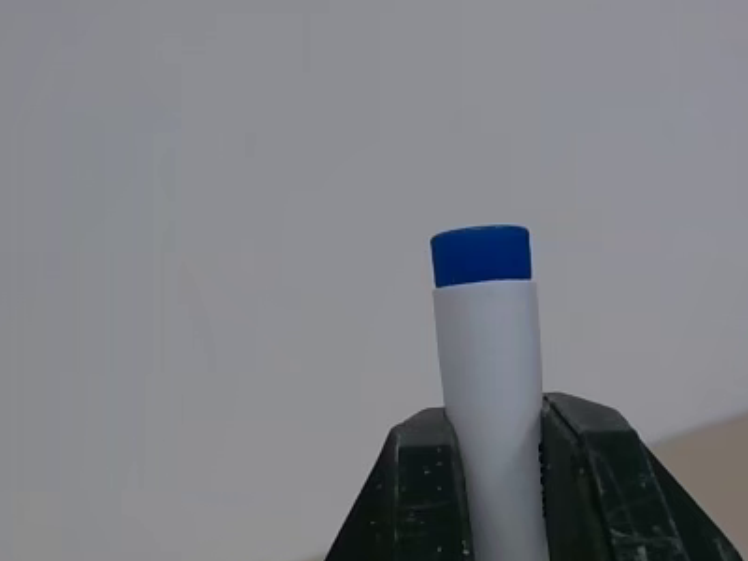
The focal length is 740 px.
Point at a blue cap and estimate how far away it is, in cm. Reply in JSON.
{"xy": [472, 253], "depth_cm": 9.2}
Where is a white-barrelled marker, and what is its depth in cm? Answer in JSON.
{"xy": [485, 296], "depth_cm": 9.0}
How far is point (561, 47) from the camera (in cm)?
53.3
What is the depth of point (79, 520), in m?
0.503
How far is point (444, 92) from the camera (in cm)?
51.4
